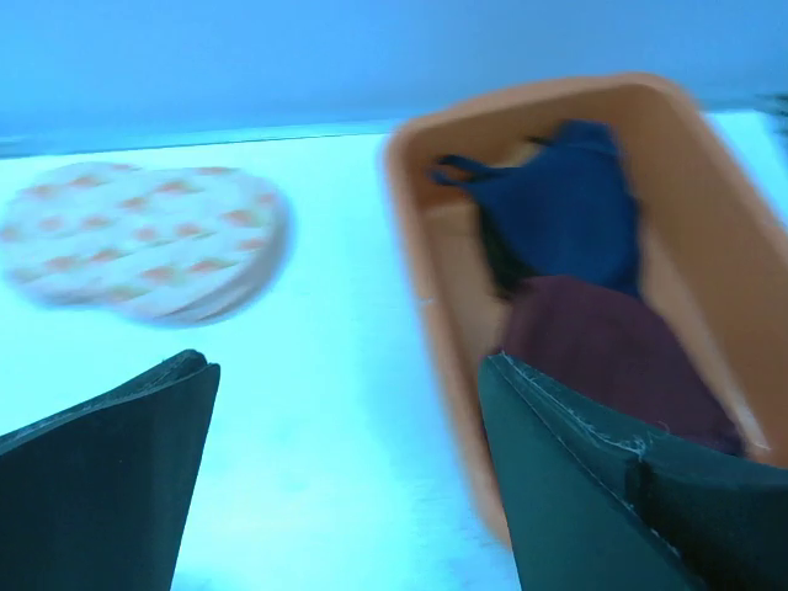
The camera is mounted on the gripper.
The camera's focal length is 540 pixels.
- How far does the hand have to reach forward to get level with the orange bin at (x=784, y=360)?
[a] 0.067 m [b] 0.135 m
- b
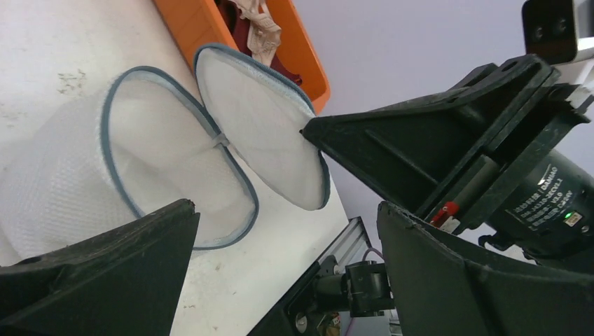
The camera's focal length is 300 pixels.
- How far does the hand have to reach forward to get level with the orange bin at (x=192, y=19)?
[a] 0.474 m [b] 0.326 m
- b
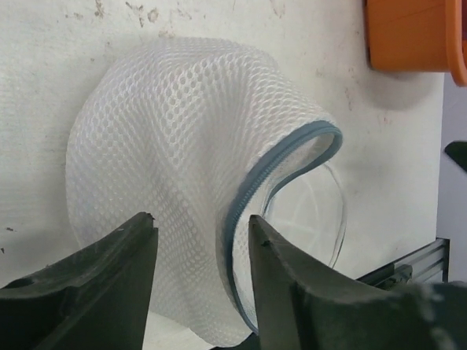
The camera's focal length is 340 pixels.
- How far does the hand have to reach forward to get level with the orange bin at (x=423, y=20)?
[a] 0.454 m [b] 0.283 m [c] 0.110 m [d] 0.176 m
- b
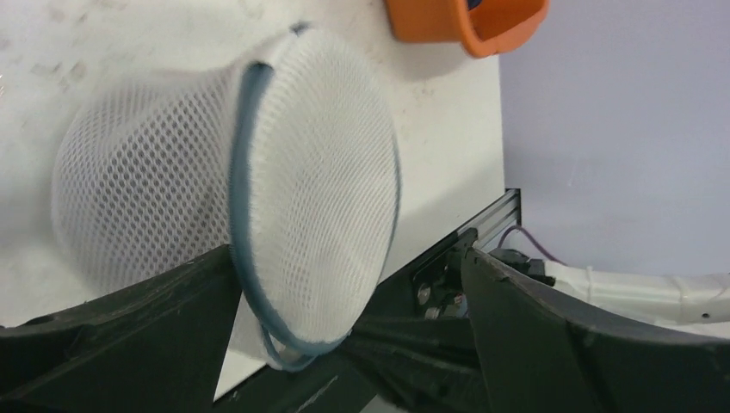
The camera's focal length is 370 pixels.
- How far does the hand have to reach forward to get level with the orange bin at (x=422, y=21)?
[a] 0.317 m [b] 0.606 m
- a
